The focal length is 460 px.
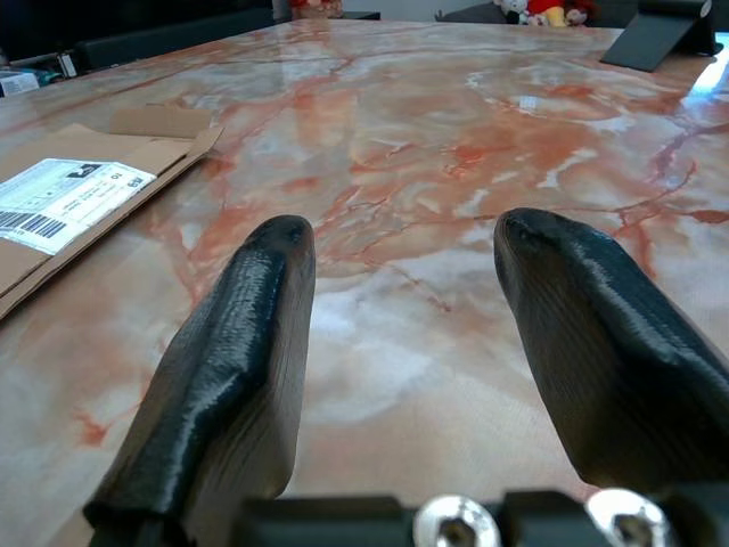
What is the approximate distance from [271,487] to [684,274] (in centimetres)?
22.2

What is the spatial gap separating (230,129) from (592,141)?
0.990 ft

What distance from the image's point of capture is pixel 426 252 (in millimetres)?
244

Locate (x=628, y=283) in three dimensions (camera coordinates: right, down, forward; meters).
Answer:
(0.037, 0.003, 0.063)

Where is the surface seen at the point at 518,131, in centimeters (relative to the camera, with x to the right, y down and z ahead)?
(12.7, -10.6, 36.9)

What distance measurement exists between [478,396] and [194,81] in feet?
1.833

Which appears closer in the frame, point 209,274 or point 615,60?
point 209,274

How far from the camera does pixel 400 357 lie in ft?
0.611

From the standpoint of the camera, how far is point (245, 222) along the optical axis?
0.282 metres

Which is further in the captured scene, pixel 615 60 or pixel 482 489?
pixel 615 60

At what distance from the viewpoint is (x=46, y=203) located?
30.0cm

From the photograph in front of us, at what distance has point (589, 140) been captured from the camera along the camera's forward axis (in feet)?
1.132

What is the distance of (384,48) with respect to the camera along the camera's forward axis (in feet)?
2.151

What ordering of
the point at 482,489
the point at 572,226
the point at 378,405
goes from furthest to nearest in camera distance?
the point at 378,405
the point at 482,489
the point at 572,226

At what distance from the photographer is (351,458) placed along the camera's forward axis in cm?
15.3

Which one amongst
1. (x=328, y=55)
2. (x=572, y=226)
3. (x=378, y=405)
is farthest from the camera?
(x=328, y=55)

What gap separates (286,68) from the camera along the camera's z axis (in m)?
0.594

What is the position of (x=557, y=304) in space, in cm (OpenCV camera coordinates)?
(3.1, 0.6, 7.2)

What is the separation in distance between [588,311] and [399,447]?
0.108 meters

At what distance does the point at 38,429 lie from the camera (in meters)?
0.172

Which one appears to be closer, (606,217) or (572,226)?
(572,226)

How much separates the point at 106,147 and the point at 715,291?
413 millimetres

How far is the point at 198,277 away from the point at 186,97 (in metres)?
0.357
